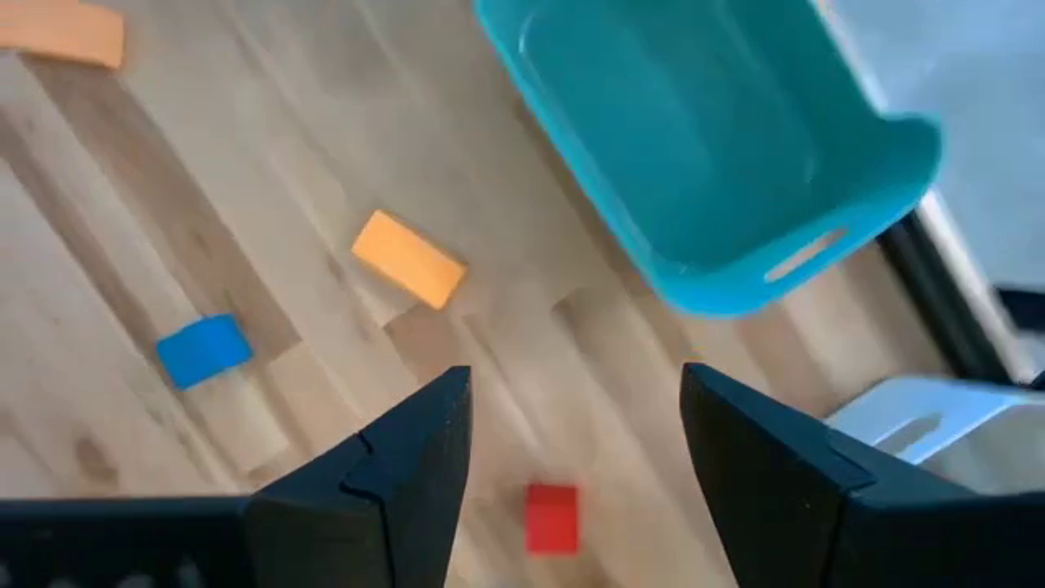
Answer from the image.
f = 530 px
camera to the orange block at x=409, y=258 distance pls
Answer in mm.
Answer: 301
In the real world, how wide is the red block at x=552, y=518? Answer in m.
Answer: 0.032
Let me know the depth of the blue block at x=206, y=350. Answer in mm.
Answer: 290
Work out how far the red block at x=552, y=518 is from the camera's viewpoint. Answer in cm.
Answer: 30.1
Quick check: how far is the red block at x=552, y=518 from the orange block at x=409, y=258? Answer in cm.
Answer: 16.9
